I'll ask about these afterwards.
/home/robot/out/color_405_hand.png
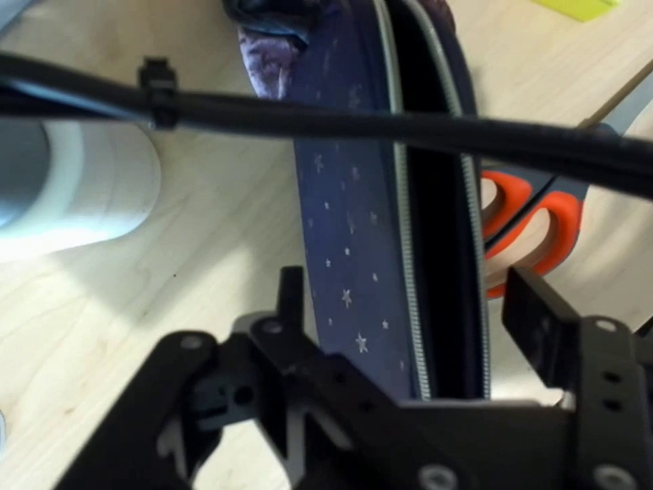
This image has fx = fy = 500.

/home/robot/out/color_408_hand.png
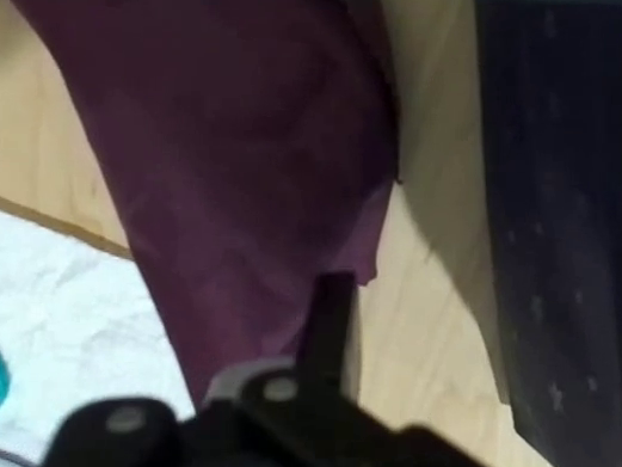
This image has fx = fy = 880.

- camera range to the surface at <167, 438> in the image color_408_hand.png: 11.1 centimeters
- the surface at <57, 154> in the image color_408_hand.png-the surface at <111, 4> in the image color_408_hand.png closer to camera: the surface at <111, 4> in the image color_408_hand.png
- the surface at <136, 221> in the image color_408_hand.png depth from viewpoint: 21.2 centimeters
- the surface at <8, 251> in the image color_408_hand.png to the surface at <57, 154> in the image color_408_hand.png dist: 3.4 centimeters
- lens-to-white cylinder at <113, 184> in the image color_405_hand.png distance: 18.9 centimeters
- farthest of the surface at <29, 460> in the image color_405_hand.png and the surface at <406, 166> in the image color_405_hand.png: the surface at <29, 460> in the image color_405_hand.png
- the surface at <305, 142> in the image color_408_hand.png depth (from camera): 21.3 centimeters
